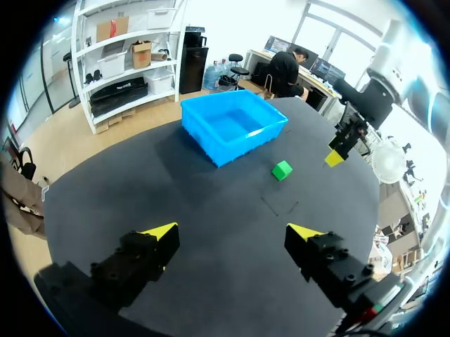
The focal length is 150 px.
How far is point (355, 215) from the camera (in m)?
0.32
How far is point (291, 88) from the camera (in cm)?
152.9
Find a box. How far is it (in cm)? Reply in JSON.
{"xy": [233, 144], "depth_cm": 25.2}
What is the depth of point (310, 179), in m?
0.35
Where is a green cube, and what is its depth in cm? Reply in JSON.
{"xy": [283, 169], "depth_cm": 30.3}
